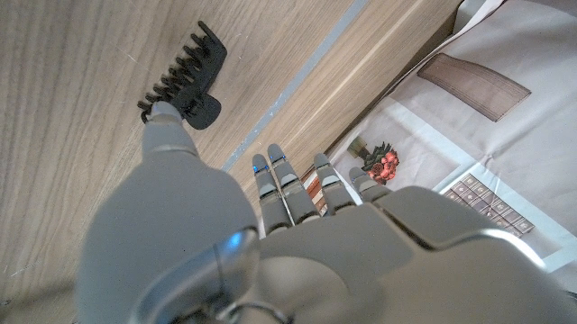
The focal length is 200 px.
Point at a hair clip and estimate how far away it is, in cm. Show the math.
Location: (186, 85)
Edge pixels: (169, 68), (221, 108)
Apparent size = sqrt((221 - 169)**2 + (108 - 68)**2) = 66 px
Actual size ~ 6.1 cm
Distance from the camera = focal length * actual size / apparent size = 200 * 6.1 / 66 = 18.5 cm
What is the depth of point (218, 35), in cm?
20.2
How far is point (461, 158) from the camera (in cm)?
35.4
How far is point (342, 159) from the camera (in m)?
0.49
